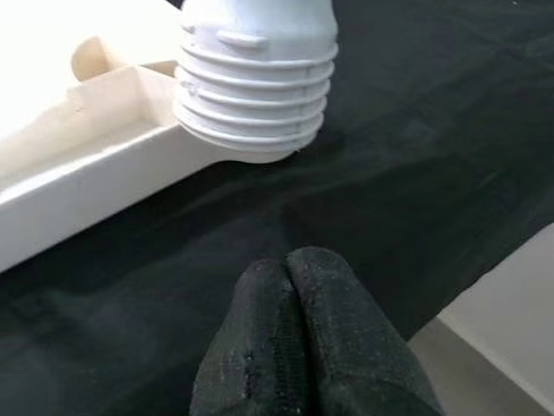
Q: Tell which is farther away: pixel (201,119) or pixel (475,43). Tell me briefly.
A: In this photo, of pixel (201,119) and pixel (475,43), the more distant one is pixel (475,43).
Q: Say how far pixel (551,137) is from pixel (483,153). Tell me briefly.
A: The straight-line distance between pixel (551,137) and pixel (483,153) is 0.059 metres.
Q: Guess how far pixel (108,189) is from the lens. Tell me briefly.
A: Measured from the camera, pixel (108,189) is 0.201 metres away.
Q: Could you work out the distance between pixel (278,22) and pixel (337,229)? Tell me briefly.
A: Pixel (278,22) and pixel (337,229) sit about 0.106 metres from each other.
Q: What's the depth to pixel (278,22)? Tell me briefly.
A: The camera sees pixel (278,22) at a depth of 0.166 metres.
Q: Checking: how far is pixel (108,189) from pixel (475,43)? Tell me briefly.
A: distance from pixel (108,189) to pixel (475,43) is roughly 0.311 metres
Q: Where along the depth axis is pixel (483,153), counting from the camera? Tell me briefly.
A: The distance from the camera to pixel (483,153) is 0.282 metres.
